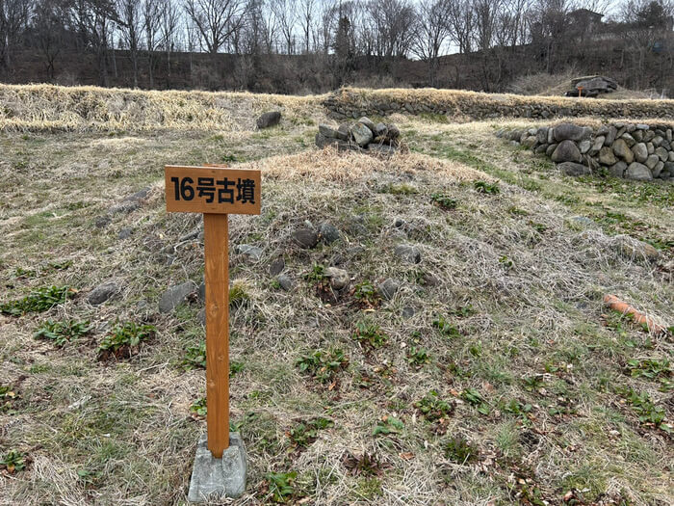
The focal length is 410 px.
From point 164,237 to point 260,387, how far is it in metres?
2.84

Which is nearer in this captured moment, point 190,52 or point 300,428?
point 300,428

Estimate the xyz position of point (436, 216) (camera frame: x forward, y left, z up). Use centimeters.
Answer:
(518, -127, 46)

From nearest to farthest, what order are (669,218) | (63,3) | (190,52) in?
1. (669,218)
2. (63,3)
3. (190,52)

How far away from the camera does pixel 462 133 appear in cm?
1202

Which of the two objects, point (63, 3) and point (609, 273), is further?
point (63, 3)

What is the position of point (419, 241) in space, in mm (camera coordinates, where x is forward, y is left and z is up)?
(4668, -941, 132)

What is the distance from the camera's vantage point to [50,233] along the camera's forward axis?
610cm

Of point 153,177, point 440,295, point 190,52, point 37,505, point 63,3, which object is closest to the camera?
point 37,505

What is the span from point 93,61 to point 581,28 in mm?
41083

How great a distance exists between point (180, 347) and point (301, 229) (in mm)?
1786

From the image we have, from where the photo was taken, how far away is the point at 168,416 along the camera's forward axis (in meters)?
2.71

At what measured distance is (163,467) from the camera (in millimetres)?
2342

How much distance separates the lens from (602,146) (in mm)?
9180

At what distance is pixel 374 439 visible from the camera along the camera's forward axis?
254 centimetres

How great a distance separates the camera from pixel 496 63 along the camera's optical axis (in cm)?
3394

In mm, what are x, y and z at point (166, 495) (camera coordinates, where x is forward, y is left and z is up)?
(2195, 919, -1305)

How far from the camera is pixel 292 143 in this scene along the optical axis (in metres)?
11.0

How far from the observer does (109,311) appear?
3.95 m

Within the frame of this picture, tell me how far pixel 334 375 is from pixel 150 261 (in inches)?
108

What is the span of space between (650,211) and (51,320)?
853 centimetres

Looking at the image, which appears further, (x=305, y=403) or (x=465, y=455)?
(x=305, y=403)

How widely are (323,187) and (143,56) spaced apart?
121ft
